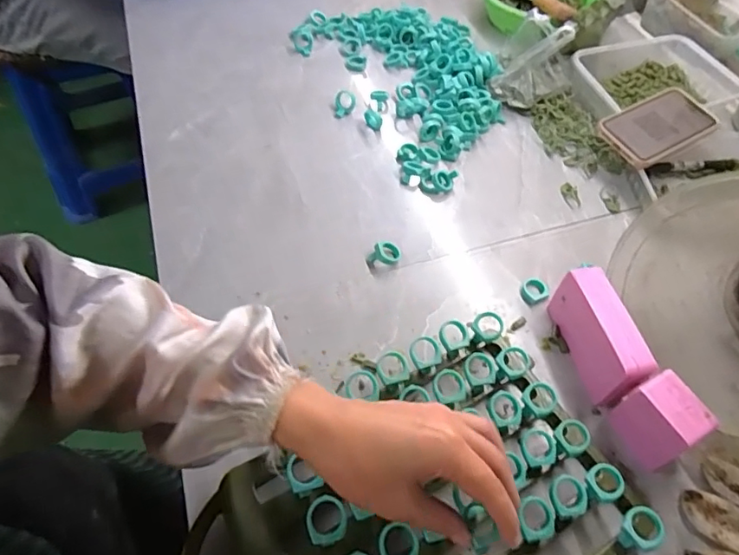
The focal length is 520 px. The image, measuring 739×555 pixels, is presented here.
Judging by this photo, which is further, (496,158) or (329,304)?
(496,158)

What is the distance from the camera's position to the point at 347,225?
582 millimetres

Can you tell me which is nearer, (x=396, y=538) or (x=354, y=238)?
(x=396, y=538)

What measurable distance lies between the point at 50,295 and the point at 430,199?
1.371ft

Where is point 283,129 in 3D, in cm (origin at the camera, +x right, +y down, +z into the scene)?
(-11.1, -19.4, 66.9)

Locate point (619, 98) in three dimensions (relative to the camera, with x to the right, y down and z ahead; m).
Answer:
(0.361, -0.259, 0.724)

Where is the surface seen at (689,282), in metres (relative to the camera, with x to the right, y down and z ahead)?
(0.301, 0.004, 0.478)

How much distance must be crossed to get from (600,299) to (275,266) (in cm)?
32.2

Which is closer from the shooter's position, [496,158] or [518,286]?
[518,286]

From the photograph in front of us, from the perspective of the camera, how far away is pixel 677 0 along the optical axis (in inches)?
30.61

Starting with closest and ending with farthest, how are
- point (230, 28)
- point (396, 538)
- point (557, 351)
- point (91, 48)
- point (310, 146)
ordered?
1. point (396, 538)
2. point (557, 351)
3. point (310, 146)
4. point (230, 28)
5. point (91, 48)

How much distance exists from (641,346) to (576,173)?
0.293m

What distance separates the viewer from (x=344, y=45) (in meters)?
0.780

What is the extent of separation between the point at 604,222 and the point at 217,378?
48.5 centimetres

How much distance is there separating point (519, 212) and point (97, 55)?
1011 millimetres

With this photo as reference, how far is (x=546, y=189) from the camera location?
2.069 feet

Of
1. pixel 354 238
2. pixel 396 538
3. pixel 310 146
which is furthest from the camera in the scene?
pixel 310 146

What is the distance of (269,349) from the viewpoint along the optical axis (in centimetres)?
33.7

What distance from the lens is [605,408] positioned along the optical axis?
468 millimetres

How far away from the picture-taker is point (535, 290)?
0.535 meters

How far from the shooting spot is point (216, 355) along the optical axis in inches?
12.99

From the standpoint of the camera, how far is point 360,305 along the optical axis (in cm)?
51.7

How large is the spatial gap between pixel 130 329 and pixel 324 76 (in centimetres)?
51.8
